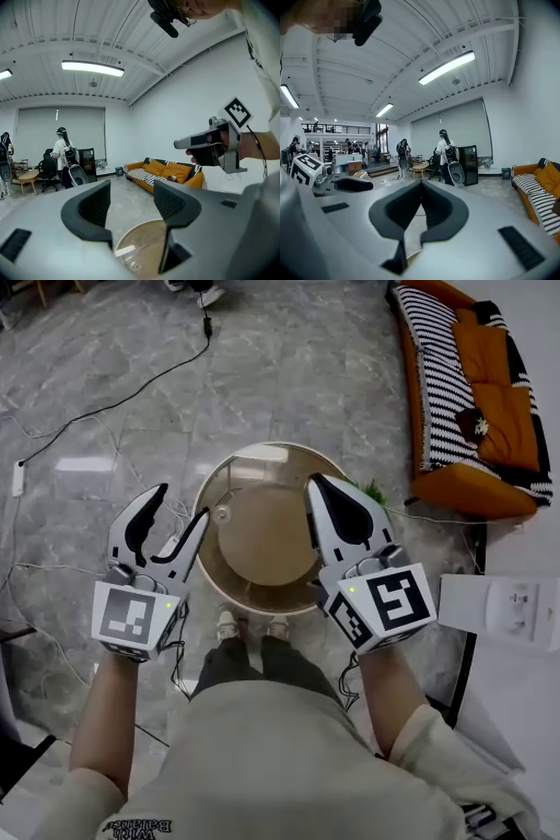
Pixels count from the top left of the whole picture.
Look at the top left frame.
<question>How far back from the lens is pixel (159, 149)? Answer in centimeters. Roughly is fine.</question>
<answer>231</answer>
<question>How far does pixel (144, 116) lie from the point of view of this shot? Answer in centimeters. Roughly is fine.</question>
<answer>285</answer>
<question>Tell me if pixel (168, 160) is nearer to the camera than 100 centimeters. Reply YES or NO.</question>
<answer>NO</answer>
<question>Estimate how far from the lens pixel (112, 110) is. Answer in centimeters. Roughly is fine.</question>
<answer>316</answer>
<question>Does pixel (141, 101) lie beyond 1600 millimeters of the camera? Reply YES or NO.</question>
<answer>YES</answer>
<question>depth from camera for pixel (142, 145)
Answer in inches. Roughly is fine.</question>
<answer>119</answer>
